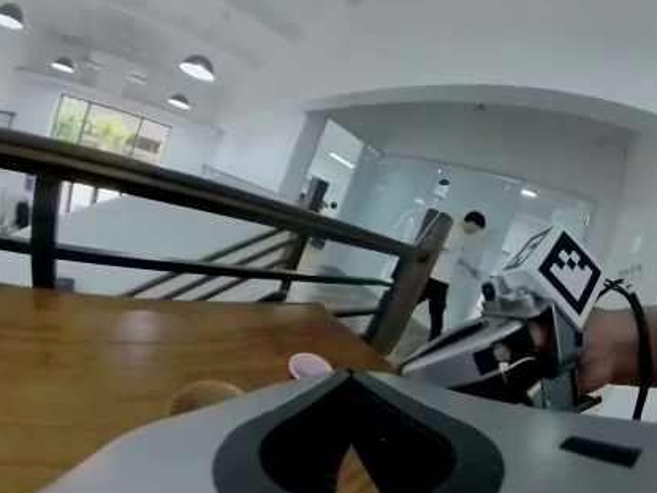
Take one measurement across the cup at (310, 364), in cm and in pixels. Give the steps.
True size ≈ 6.4 cm
Endpoints: (288, 368), (326, 362)
Size in pixels = sqrt((326 - 288)^2 + (368 - 362)^2) = 38 px
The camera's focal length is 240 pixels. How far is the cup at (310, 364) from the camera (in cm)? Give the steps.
Depth = focal length * true size / size in pixels = 240 * 6.4 / 38 = 40.4 cm
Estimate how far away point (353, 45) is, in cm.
210.8
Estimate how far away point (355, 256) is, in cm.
431.0
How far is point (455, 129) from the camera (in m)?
2.981
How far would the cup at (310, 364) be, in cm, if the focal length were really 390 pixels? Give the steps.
Depth = focal length * true size / size in pixels = 390 * 6.4 / 38 = 65.7 cm
